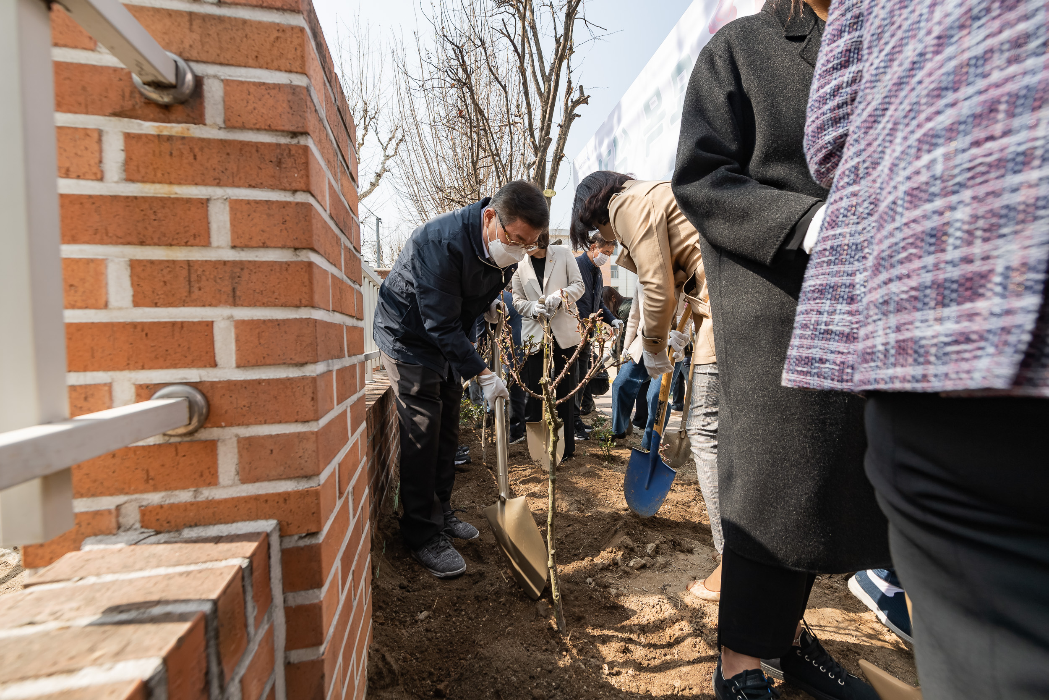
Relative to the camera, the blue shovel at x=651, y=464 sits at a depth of 2224 mm.
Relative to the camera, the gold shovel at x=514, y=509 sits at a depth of 1977 mm.
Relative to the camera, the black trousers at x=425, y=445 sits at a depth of 2080 mm.
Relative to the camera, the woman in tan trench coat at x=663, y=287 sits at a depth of 1676 mm.
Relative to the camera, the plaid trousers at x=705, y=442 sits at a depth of 1700 mm.
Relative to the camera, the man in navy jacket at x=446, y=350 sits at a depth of 2038 mm.
